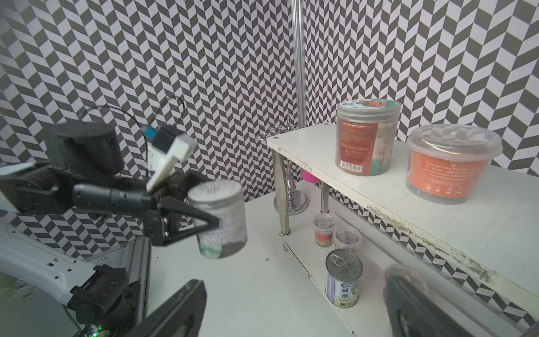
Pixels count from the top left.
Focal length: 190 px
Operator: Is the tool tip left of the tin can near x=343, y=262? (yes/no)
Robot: yes
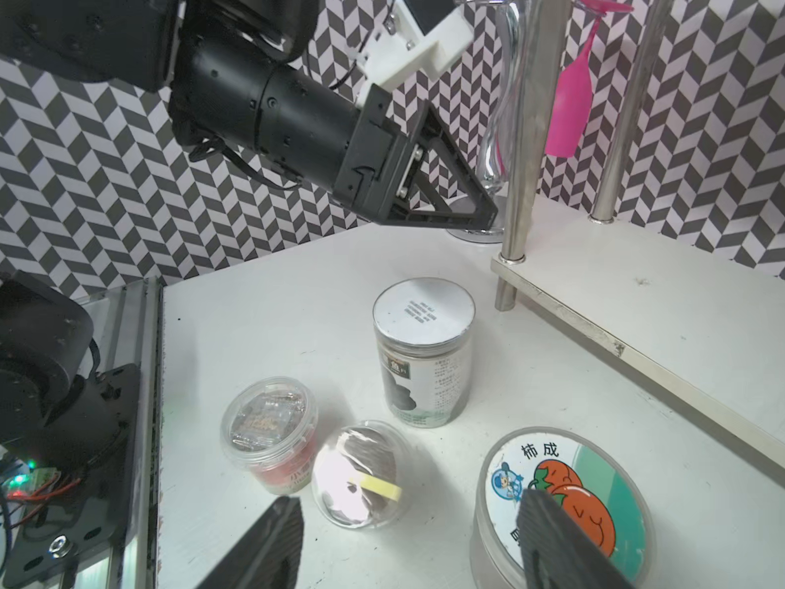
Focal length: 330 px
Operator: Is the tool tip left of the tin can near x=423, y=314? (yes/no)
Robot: yes
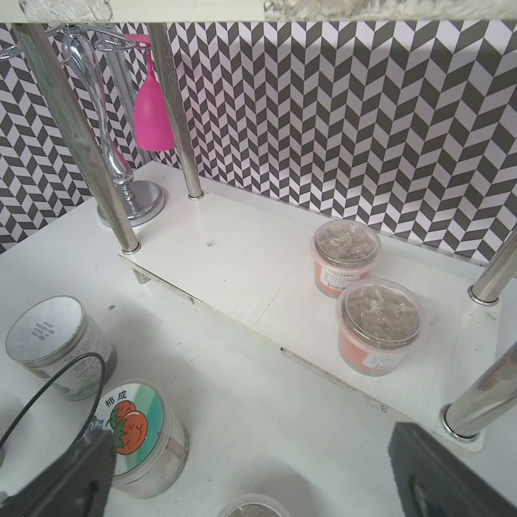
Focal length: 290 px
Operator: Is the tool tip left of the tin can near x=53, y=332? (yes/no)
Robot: no
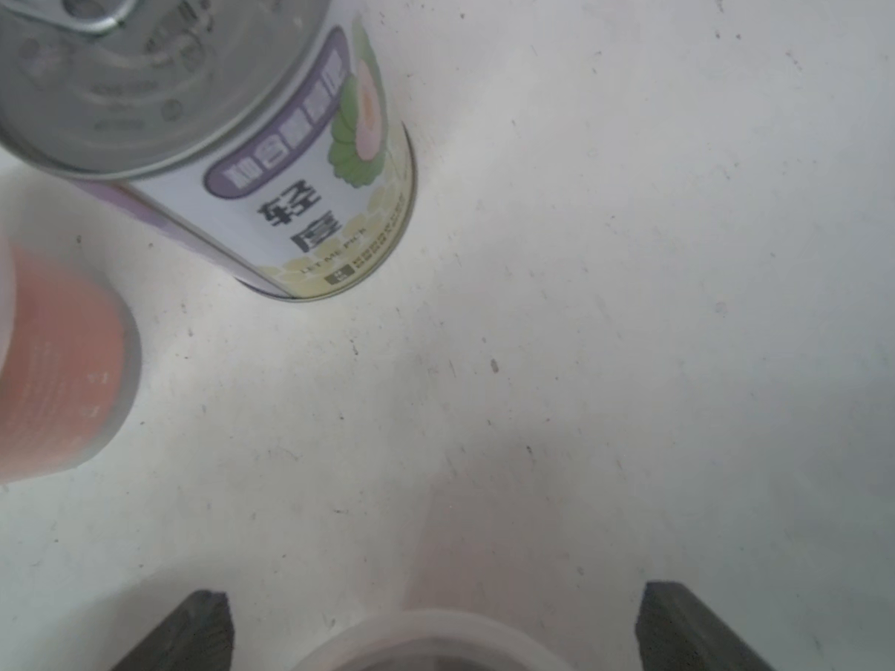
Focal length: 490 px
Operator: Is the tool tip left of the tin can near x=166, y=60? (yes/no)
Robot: no
